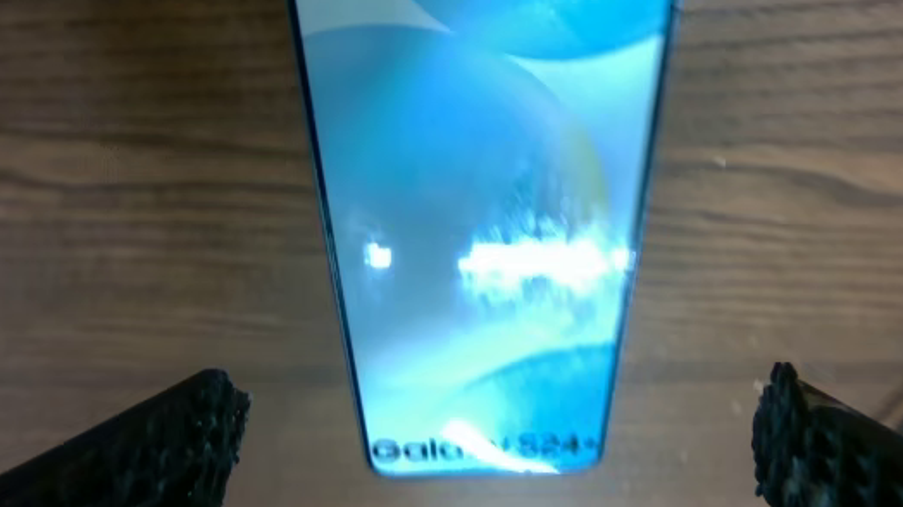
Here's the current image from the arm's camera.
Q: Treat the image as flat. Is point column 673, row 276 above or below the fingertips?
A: above
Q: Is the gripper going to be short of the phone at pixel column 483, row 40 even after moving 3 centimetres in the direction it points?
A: yes
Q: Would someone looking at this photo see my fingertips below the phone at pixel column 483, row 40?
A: yes
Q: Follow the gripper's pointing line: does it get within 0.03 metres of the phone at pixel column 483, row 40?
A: no
